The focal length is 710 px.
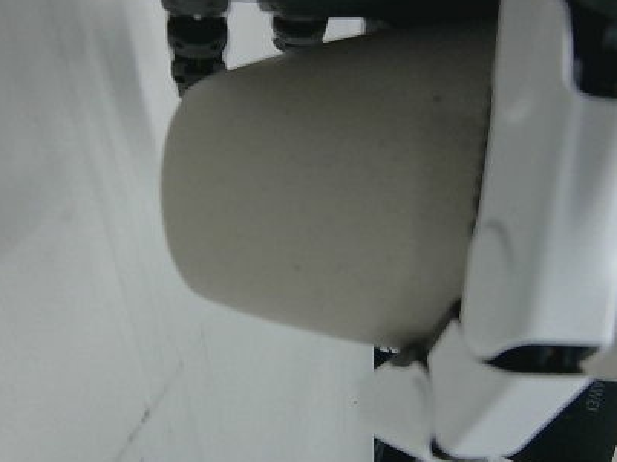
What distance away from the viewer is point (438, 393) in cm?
10.1

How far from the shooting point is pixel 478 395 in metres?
0.092

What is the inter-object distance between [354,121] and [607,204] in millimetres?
44

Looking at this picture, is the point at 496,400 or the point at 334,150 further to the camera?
the point at 334,150

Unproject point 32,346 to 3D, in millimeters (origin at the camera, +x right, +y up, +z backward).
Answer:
(-108, -45, -282)

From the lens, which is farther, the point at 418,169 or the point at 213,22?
the point at 213,22

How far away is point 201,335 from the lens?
0.423 metres

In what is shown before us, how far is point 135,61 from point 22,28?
6.9 centimetres

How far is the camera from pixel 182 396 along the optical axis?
41.7 cm

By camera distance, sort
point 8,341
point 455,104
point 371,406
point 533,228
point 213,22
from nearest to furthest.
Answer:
point 533,228 < point 455,104 < point 371,406 < point 213,22 < point 8,341

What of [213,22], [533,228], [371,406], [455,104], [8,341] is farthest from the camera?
[8,341]

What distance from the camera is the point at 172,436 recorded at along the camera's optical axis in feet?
1.353

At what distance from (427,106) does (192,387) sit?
35.2cm

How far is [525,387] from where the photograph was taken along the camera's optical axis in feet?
0.286

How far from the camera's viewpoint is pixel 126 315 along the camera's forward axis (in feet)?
1.119

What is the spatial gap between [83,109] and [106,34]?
3.2 cm

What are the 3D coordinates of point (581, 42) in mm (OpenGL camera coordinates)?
(28, 20, -72)

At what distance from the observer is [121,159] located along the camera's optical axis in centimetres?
31.2

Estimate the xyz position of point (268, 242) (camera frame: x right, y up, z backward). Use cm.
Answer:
(-0.7, -0.2, -11.7)

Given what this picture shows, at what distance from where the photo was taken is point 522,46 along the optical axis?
3.03 inches

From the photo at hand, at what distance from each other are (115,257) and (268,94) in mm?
220

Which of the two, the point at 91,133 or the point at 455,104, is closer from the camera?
the point at 455,104

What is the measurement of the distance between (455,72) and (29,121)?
0.196 metres
